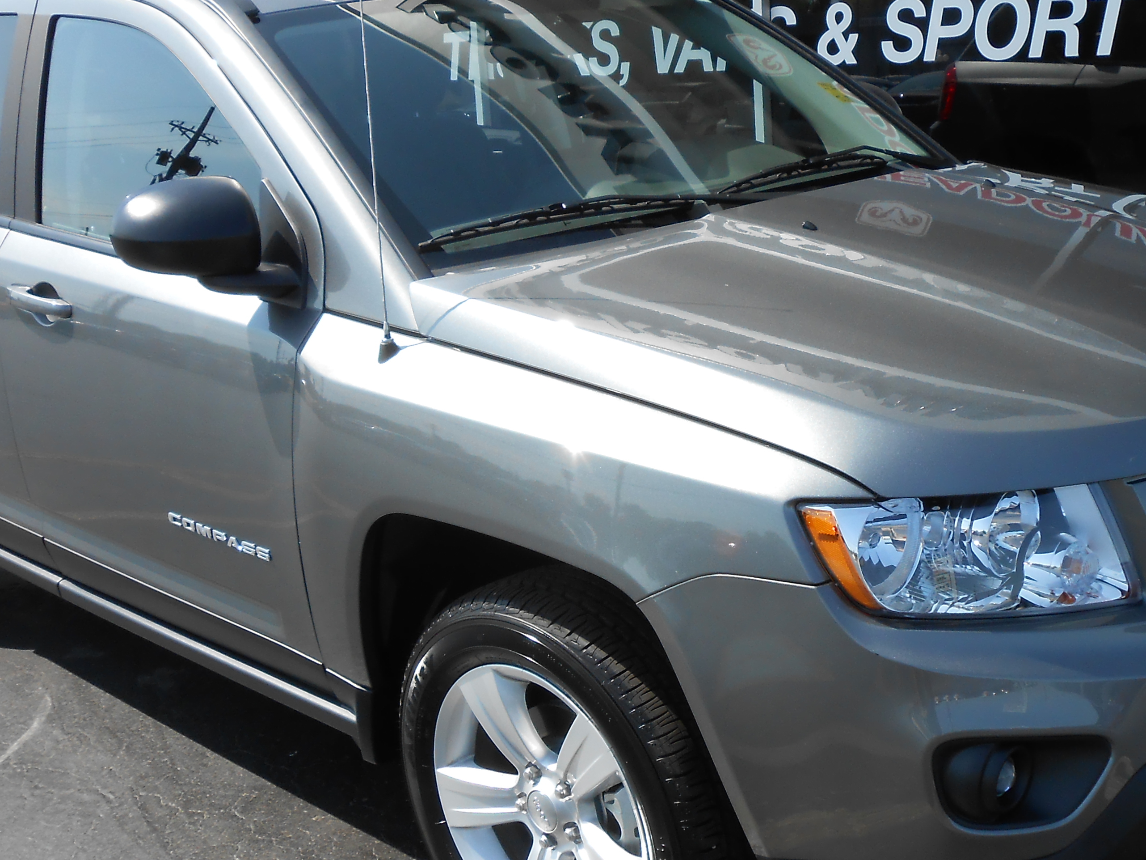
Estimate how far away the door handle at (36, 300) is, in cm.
300.1
